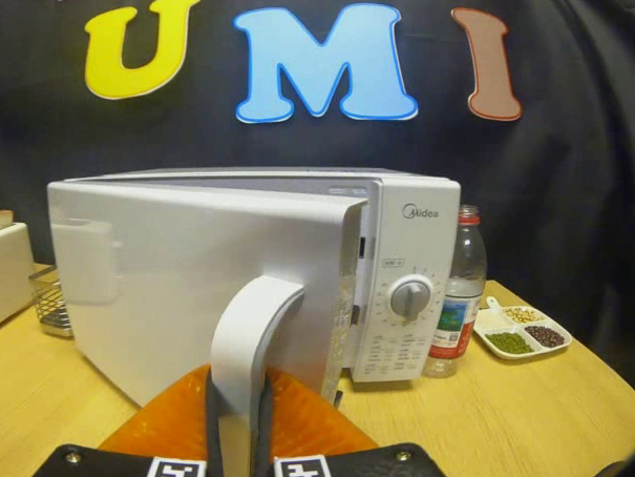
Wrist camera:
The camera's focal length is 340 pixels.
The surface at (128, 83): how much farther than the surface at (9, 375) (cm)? About 34.1 centimeters
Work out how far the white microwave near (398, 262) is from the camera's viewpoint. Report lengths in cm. About 29.1 centimeters
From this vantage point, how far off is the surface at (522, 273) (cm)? About 69.5 centimeters
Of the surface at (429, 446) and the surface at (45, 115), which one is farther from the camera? The surface at (45, 115)
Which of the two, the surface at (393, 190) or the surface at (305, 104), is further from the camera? The surface at (305, 104)
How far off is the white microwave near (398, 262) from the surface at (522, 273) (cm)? About 58.2 centimeters
